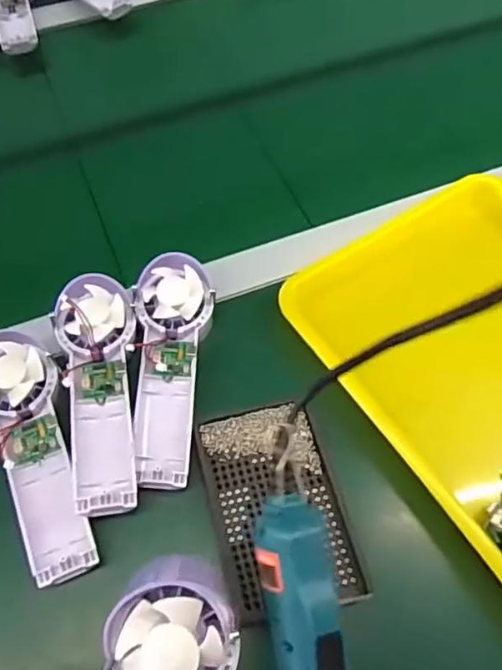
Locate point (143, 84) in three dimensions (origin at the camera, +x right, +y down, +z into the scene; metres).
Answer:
(-0.152, -0.350, 0.754)

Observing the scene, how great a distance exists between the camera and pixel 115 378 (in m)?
0.414

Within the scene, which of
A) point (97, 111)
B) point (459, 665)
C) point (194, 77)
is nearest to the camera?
point (459, 665)

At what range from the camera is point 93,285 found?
0.440m

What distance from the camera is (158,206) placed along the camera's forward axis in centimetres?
63.8

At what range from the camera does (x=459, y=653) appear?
405 mm

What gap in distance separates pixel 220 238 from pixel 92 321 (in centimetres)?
31.3

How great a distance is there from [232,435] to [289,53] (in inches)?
28.01

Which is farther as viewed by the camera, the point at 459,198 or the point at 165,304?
the point at 459,198

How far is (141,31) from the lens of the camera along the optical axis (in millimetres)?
702

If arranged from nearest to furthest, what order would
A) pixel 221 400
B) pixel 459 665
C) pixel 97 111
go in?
pixel 459 665 < pixel 221 400 < pixel 97 111

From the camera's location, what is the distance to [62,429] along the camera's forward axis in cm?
40.1

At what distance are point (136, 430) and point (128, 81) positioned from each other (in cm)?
52.9

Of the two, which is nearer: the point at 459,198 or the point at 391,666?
the point at 391,666

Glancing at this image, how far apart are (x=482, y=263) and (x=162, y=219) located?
0.337 m

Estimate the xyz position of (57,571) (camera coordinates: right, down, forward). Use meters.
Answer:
(-0.127, 0.152, 0.370)

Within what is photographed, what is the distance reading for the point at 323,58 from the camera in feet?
3.046

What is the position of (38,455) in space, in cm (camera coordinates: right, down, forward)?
(-15.3, 8.4, 39.7)

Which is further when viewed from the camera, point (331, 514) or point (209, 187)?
point (209, 187)

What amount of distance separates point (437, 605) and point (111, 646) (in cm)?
24.6

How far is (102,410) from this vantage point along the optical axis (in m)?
0.417

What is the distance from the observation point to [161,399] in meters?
0.430

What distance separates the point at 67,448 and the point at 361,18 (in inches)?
32.72
